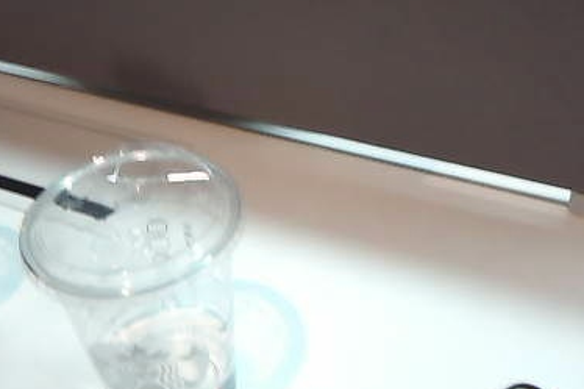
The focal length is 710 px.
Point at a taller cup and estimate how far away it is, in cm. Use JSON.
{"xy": [141, 292], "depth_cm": 28.3}
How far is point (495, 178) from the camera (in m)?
0.544
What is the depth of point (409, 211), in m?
0.520
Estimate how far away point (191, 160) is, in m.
0.333
